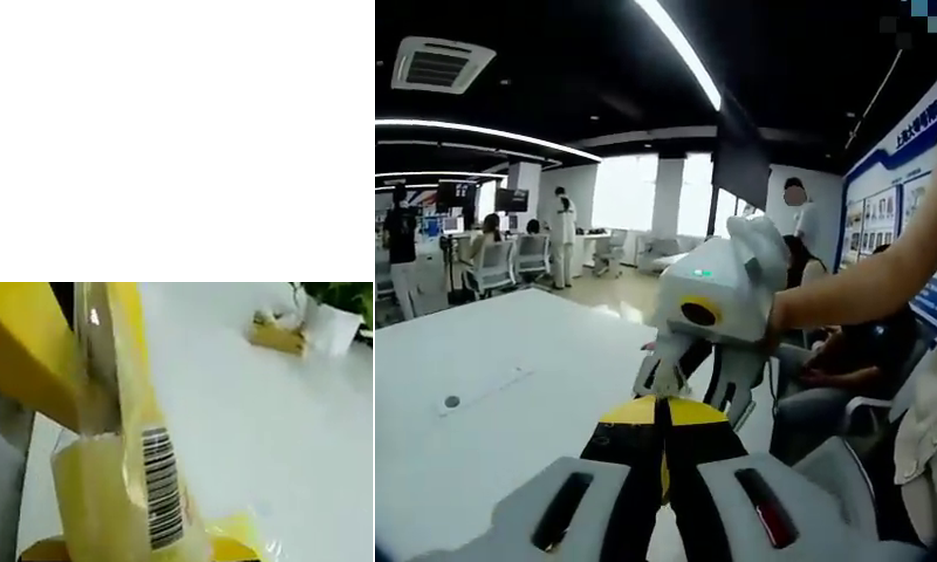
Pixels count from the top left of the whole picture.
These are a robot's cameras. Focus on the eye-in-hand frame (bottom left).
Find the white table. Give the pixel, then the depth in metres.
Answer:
(366, 420), 0.518 metres

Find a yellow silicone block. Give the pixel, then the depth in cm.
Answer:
[125,542], 6.0 cm

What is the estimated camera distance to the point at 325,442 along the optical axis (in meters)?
0.471

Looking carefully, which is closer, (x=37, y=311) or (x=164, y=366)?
(x=37, y=311)

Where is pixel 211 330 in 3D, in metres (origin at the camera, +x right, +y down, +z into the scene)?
(0.066, -0.226, 0.729)

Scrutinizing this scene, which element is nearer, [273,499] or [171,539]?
[171,539]

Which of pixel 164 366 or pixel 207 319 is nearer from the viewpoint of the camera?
pixel 164 366

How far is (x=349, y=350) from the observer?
72.1 centimetres

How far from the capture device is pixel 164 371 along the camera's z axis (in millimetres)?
582

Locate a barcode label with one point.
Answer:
(161,486)

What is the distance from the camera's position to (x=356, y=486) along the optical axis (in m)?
0.405

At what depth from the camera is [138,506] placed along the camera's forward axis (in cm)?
5.9

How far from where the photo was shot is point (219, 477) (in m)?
0.407

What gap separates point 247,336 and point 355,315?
277mm

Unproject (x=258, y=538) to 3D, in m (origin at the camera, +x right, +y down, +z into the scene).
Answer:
(0.092, 0.141, 0.344)

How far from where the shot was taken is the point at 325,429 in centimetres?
49.4

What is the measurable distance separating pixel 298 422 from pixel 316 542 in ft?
0.732

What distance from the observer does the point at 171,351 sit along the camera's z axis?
25.20 inches

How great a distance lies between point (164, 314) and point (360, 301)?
508 millimetres

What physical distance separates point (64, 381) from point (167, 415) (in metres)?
0.436
